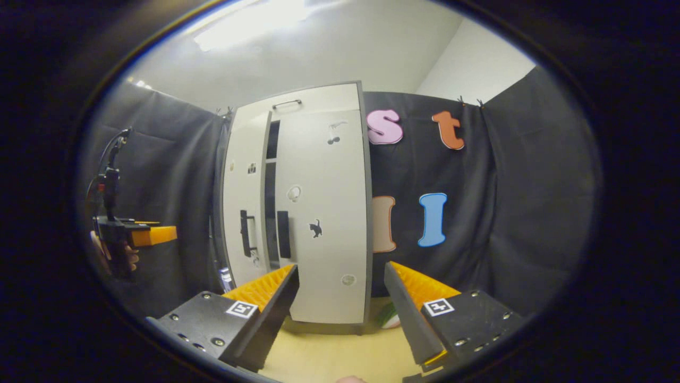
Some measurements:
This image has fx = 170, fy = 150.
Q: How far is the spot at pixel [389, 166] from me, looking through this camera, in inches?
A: The estimated depth of the spot at pixel [389, 166] from the camera is 32.6 in.
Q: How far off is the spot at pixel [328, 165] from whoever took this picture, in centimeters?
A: The distance between the lens and the spot at pixel [328, 165] is 48.3 cm.
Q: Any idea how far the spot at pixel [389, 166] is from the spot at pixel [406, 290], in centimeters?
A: The distance from the spot at pixel [389, 166] to the spot at pixel [406, 290] is 79.8 cm.
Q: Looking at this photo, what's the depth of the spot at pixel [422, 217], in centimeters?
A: From the viewpoint of this photo, the spot at pixel [422, 217] is 81.5 cm away.
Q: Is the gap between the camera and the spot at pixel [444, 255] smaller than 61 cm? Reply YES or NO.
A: NO
